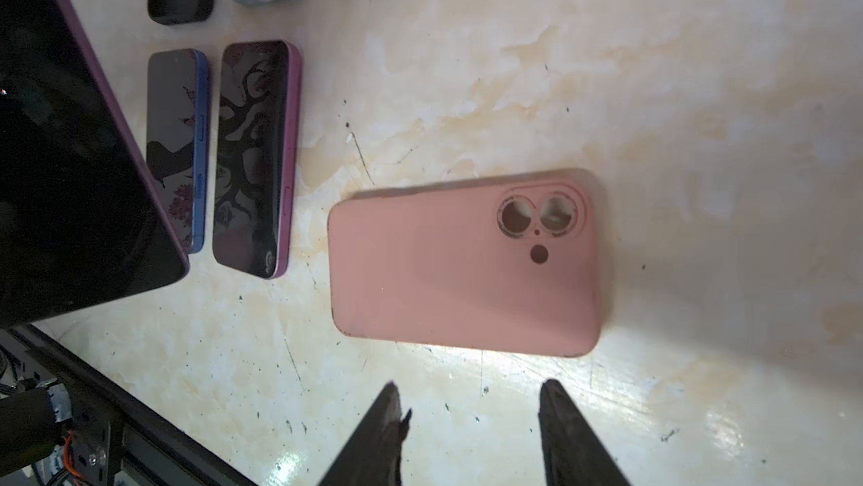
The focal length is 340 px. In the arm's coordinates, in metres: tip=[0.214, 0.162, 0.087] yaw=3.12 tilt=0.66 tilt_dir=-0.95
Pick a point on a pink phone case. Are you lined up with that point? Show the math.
Pink phone case: pixel (454, 271)
Where the gripper would land if it went straight down: (528, 328)
Gap right in the image ~ -0.037 m
Gap up in the image ~ 0.022 m
Image right, in the arm's axes = (cos(yaw), sin(yaw)) = (cos(3.12), sin(3.12)) = (-1.000, 0.022)
Image up, in the arm's axes = (-sin(yaw), cos(yaw)) = (-0.022, -1.000)
Move = gap right * image right + gap up * image up = -0.037 * (-1.000, 0.022) + 0.022 * (-0.022, -1.000) = (0.037, -0.023) m
Target = tip + move = (0.214, 0.162) + (0.037, -0.023) = (0.251, 0.139) m
Length of the move = sqrt(0.037**2 + (-0.023)**2) = 0.044 m
Lined up (within 0.02 m)? 0.044 >= 0.02, so no
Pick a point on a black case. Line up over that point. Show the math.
Black case: pixel (193, 1)
Where the gripper would land if it went straight down: (528, 328)
Gap right in the image ~ -0.256 m
Gap up in the image ~ 0.205 m
Image right, in the arm's axes = (cos(yaw), sin(yaw)) = (cos(3.12), sin(3.12)) = (-1.000, 0.022)
Image up, in the arm's axes = (-sin(yaw), cos(yaw)) = (-0.022, -1.000)
Move = gap right * image right + gap up * image up = -0.256 * (-1.000, 0.022) + 0.205 * (-0.022, -1.000) = (0.251, -0.211) m
Target = tip + move = (0.214, 0.162) + (0.251, -0.211) = (0.465, -0.049) m
Length of the move = sqrt(0.251**2 + (-0.211)**2) = 0.328 m
Lined up before moving (within 0.02 m)? 0.328 >= 0.02, so no
